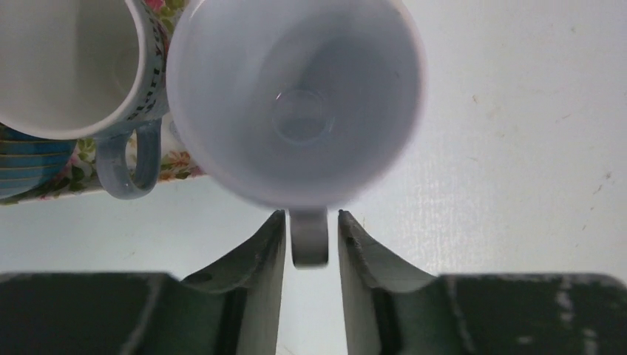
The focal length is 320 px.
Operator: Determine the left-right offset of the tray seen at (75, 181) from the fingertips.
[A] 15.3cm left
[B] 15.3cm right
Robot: [A] 15.3cm left
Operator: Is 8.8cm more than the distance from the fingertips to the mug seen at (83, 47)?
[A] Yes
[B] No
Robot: [B] No
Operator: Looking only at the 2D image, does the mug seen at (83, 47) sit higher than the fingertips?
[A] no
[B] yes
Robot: [B] yes
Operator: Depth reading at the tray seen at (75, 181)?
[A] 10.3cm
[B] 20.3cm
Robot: [B] 20.3cm
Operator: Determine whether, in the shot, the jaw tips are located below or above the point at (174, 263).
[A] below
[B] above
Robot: [B] above
